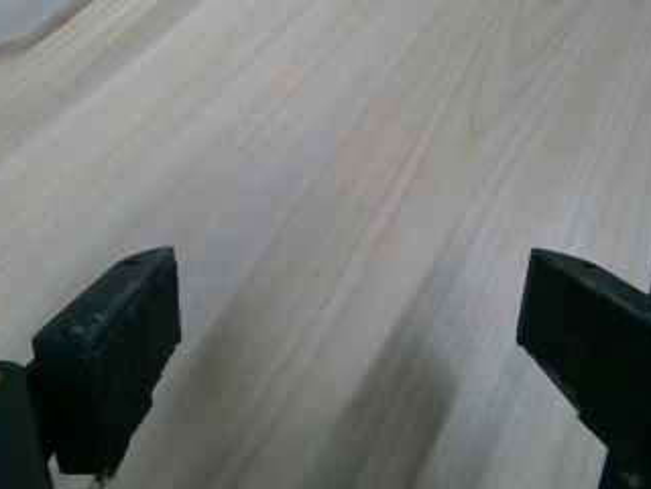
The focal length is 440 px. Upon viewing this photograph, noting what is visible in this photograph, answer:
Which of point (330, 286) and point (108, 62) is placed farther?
point (108, 62)

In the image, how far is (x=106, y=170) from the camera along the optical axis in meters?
0.13

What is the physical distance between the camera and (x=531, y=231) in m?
0.14

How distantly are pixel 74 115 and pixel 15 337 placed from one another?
72mm

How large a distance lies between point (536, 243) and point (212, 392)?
0.353ft

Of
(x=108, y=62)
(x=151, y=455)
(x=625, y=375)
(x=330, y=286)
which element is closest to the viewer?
(x=625, y=375)

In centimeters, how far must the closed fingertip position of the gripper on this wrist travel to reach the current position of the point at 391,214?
3.5

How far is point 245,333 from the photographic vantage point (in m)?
0.12

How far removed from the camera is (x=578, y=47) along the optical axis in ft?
0.59

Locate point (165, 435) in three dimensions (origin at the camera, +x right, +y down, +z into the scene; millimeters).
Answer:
(-40, 47, 108)

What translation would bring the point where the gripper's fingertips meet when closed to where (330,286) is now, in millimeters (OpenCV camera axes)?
(-5, 5, 15)

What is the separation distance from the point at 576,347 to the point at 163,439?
0.310 ft

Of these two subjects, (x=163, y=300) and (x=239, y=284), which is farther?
(x=239, y=284)

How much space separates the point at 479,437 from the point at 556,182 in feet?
0.29

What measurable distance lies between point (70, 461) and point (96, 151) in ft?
0.33

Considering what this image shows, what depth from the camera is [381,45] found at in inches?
6.60

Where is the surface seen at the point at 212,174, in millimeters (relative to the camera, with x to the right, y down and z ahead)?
(-36, -22, 138)

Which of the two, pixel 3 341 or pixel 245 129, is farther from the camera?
pixel 245 129

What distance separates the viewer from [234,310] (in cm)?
12.2

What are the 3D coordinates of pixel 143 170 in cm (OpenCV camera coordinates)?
(-5.7, -2.3, 13.5)

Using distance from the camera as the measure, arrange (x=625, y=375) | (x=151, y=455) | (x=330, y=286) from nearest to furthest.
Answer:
(x=625, y=375) < (x=151, y=455) < (x=330, y=286)

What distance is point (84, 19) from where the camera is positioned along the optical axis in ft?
0.51

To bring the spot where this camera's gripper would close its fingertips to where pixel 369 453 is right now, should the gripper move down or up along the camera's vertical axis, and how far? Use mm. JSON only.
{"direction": "down", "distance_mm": 46}

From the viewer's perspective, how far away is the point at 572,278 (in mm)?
81

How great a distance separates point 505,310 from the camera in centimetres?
13.2

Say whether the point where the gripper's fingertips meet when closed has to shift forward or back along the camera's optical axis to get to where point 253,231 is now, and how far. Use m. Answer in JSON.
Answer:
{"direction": "forward", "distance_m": 0.018}

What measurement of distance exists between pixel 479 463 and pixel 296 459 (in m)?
0.05
